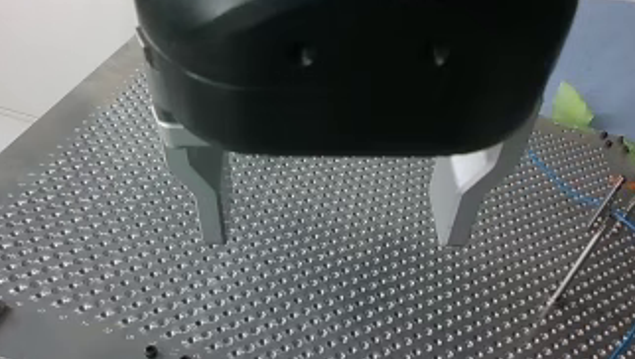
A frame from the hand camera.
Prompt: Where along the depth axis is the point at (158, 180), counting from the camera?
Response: ~0.679 m

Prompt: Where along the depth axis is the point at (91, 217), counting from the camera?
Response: ~0.609 m

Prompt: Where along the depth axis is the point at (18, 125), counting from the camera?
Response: ~1.895 m

